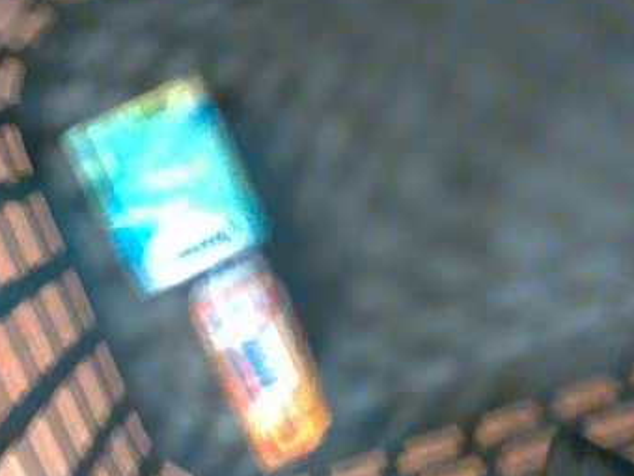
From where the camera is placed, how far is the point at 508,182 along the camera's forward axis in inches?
11.20

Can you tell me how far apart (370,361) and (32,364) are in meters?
0.154

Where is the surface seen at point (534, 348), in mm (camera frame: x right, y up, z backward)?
(103, -53, -302)

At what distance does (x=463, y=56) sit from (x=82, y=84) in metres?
0.165

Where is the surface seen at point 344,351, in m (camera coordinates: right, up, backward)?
(0.012, -0.054, -0.289)

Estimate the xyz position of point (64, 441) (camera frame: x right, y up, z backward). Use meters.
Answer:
(-0.090, -0.073, -0.206)

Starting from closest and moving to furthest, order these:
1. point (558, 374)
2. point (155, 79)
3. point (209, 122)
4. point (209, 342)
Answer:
point (209, 122), point (155, 79), point (209, 342), point (558, 374)

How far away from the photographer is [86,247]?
260 mm

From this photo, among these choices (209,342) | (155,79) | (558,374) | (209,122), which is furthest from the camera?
(558,374)

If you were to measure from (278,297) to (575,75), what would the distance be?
0.537ft

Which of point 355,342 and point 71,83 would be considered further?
point 355,342

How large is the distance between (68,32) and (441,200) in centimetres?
17.7

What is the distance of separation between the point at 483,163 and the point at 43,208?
19.4cm

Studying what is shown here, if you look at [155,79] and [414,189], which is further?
[414,189]

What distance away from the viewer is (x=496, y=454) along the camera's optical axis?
0.258 m

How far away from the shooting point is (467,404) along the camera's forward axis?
0.296 m

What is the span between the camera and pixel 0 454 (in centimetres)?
16.9

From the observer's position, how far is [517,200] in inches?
11.28

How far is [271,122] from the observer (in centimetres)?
26.5

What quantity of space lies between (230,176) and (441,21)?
114 mm

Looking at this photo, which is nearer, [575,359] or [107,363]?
[107,363]

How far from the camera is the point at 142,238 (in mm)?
240

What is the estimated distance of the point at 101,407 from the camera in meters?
0.241
